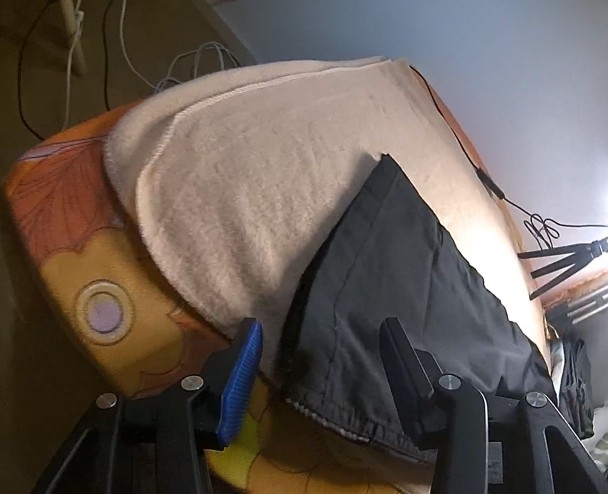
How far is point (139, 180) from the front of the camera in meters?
0.11

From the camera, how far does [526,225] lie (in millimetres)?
523

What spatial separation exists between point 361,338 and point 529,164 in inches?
22.44

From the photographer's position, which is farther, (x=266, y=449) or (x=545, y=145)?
(x=545, y=145)

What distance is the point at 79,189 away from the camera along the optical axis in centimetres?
9.8

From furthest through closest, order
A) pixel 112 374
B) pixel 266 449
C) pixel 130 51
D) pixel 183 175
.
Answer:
pixel 130 51 > pixel 183 175 > pixel 266 449 > pixel 112 374

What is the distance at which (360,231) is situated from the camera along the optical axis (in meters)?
0.18

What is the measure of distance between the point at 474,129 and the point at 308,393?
0.59m

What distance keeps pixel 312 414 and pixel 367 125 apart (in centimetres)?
23.0

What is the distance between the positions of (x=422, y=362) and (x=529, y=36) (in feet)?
2.01

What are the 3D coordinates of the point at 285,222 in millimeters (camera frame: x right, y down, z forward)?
(-9, -12, 155)

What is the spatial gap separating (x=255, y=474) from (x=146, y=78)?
2.249ft

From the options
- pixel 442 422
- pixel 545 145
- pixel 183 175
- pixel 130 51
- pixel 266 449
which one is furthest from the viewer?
pixel 130 51

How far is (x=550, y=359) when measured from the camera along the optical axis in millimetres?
521

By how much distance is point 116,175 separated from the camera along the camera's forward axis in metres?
0.11

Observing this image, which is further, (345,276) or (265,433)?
(345,276)

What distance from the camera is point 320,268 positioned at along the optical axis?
6.03 inches

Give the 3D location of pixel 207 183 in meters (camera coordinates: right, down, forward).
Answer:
(-0.045, -0.029, 0.134)

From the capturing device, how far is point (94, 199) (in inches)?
3.98

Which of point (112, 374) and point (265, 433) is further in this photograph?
point (265, 433)

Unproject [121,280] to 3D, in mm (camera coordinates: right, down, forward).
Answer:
(-70, 13, 100)

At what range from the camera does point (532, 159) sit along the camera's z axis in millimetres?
459

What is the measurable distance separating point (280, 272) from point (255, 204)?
36mm
